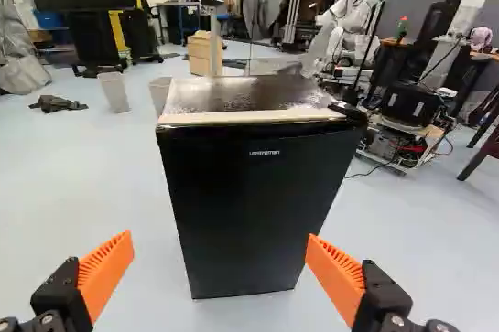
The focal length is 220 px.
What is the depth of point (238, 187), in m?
0.562
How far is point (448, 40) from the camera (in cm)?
131.9
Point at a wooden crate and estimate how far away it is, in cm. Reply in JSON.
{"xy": [202, 56], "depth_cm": 351.4}
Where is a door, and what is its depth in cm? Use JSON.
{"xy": [236, 236], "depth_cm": 69.3}
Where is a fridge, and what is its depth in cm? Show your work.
Position in the image: (250, 181)
Endpoints: (169, 190), (342, 179)
Span in the image = sqrt((342 - 169)^2 + (190 - 179)^2) = 173 px
Physical span: about 45.3 cm
Depth = focal length * physical span / span in the image = 220 * 45.3 / 173 = 57.6 cm
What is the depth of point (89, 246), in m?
1.172
